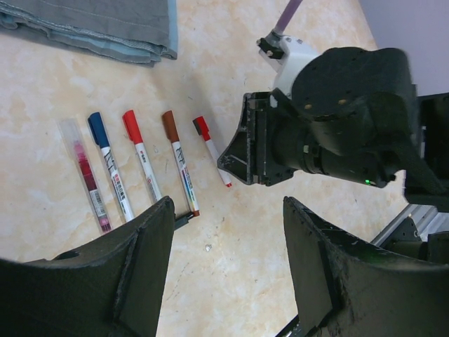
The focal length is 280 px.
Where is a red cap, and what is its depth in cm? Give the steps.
Position in the image: (130, 121)
Edge pixels: (127, 112), (137, 143)
Apparent span = √((137 - 127)² + (143 - 112)²) = 33 px
Actual span ≈ 3.9 cm
Distance = focal length · actual span / apparent span = 280 · 3.9 / 33 = 33.1 cm
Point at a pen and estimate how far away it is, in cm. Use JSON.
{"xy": [95, 123], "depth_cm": 31.0}
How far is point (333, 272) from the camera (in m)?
0.077
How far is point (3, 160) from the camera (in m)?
0.272
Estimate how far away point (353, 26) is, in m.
0.609
